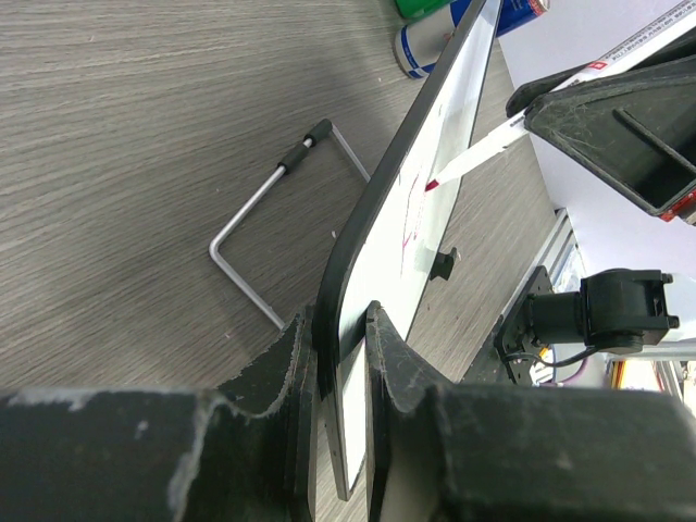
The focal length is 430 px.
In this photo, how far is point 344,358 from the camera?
12.7 centimetres

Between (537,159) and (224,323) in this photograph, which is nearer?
(224,323)

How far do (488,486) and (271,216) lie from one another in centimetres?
26.1

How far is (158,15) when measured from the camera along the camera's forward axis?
0.799ft

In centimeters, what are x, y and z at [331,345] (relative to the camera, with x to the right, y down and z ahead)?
(-0.5, 2.2, 11.5)

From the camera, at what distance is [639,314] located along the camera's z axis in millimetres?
435

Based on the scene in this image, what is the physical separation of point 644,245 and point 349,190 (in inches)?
24.58

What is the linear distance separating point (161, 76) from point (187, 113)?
23 mm

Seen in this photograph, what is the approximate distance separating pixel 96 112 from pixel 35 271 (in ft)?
0.276

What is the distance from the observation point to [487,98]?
1.910ft

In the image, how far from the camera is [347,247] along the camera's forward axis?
0.112 meters

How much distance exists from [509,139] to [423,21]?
0.281 m

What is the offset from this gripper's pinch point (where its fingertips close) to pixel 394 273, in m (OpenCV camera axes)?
(0.022, -0.014, 0.030)

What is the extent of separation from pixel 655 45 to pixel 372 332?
0.546 feet

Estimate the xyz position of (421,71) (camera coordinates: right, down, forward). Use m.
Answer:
(0.073, -0.193, 0.427)

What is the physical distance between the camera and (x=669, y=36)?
0.549ft

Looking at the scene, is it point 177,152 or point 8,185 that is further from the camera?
point 177,152

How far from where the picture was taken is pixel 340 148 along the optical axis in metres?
0.341

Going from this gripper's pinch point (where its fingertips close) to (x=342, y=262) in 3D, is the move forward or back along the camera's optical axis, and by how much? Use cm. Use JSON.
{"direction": "back", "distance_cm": 3.8}

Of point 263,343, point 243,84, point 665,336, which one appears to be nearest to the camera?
point 263,343

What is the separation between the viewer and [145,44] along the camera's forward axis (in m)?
0.235

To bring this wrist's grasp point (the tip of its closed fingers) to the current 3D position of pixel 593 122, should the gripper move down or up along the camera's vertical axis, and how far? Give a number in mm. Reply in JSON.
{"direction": "up", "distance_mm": 77}

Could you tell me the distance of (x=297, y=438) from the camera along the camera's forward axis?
69mm

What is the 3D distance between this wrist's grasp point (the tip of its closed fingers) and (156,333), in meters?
0.115

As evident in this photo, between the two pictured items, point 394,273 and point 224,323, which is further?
point 224,323

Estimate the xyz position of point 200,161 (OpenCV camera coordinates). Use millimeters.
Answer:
(-86, -59, 248)

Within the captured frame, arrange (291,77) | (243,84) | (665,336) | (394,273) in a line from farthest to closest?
1. (665,336)
2. (291,77)
3. (243,84)
4. (394,273)
